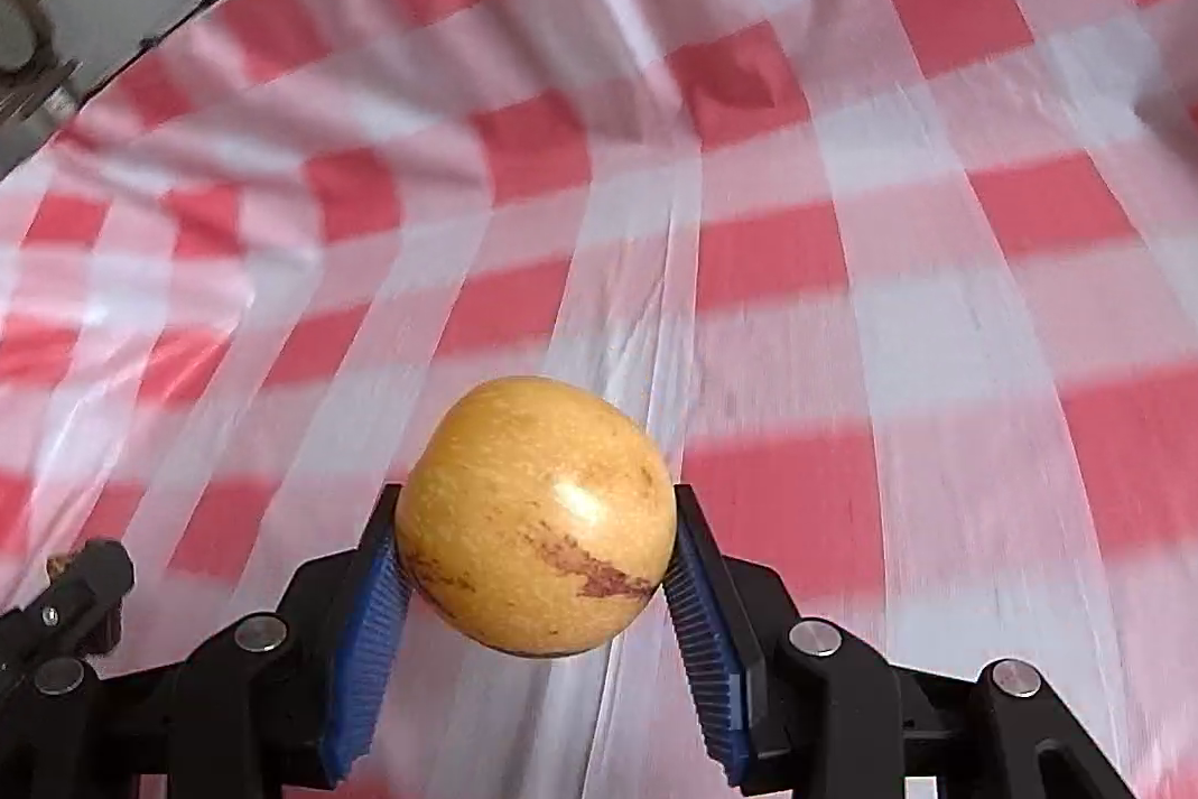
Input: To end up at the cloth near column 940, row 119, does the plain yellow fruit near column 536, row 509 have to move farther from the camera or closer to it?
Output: farther
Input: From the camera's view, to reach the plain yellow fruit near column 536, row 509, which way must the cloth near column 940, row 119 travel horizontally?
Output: left
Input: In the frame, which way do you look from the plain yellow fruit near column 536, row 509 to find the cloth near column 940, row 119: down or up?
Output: up
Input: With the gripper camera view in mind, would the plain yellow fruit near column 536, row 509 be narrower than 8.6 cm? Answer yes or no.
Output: yes
